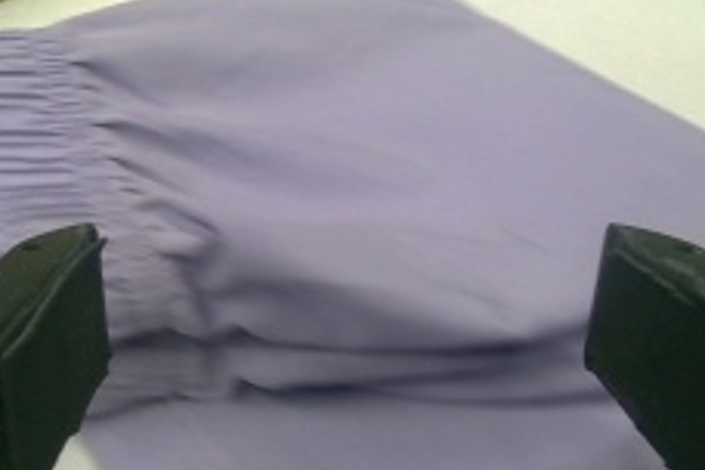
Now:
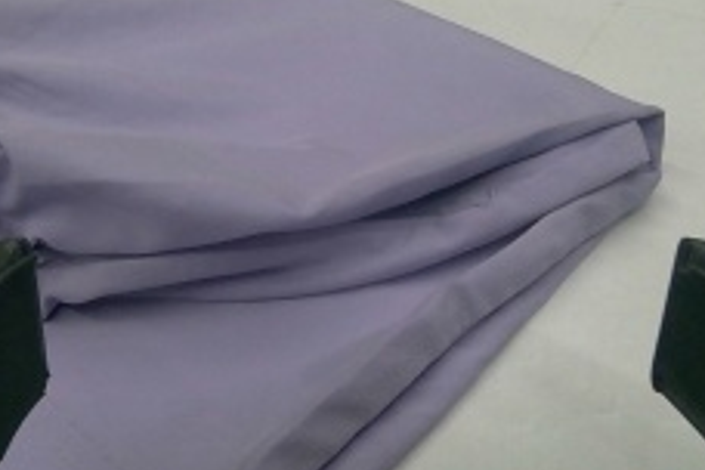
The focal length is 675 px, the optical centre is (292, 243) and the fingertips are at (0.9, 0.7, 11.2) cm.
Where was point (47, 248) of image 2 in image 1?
[245, 334]
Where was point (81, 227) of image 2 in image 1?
[282, 315]
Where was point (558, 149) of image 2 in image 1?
out of view
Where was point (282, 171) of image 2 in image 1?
[480, 271]
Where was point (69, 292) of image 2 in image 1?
[260, 376]
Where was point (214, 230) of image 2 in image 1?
[421, 336]
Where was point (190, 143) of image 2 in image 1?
[379, 227]
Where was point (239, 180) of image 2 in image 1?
[439, 280]
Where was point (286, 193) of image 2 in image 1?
[494, 301]
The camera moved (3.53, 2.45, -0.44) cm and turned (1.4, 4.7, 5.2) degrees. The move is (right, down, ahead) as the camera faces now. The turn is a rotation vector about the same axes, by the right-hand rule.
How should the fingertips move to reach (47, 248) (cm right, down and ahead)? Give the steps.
Match in image 1: (245, 334)
Lens distortion: small
With the camera's turn undone = (245, 334) rotated by (-1.4, -4.7, -5.2) degrees = (198, 358)
Shift in x = 198 − 47 = 151 px
Pixels from centre = 198 − 292 = -94 px
Depth = (focal length × move right − pixels from centre × move ahead) ÷ shift = (675 × 3.53 − (-94) × (-0.44)) ÷ 151 = (2382.75 − 41.36) ÷ 151 = 2341.39 ÷ 151 = 15.5 cm
Right of the camera = (x − centre x) × depth ÷ focal length = (47 − 292) × 15.5 ÷ 675 = -5.6 cm
Down from the camera = (y − centre y) × depth ÷ focal length = (248 − 243) × 15.5 ÷ 675 = 0.1 cm
From the fingertips = (right, down, depth) − fingertips = (-5.6, 0.1, 15.5) − (0.9, 0.7, 11.2) = (-6.5, -0.6, 4.3) cm
Between the fingers? no
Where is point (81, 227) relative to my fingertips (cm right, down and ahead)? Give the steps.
Match in image 1: (282, 315)
Lens distortion: small
With the camera's turn undone = (282, 315) rotated by (-1.4, -4.7, -5.2) degrees = (234, 335)
Shift in x = 234 − 81 = 153 px
Pixels from centre = 234 − 292 = -58 px
Depth = (focal length × move right − pixels from centre × move ahead) ÷ shift = (675 × 3.53 − (-58) × (-0.44)) ÷ 153 = (2382.75 − 25.52) ÷ 153 = 2357.23 ÷ 153 = 15.4 cm
Right of the camera = (x − centre x) × depth ÷ focal length = (81 − 292) × 15.4 ÷ 675 = -4.8 cm
Down from the camera = (y − centre y) × depth ÷ focal length = (227 − 243) × 15.4 ÷ 675 = -0.4 cm
From the fingertips = (right, down, depth) − fingertips = (-4.8, -0.4, 15.4) − (0.9, 0.7, 11.2) = (-5.7, -1.1, 4.2) cm
Between the fingers? no
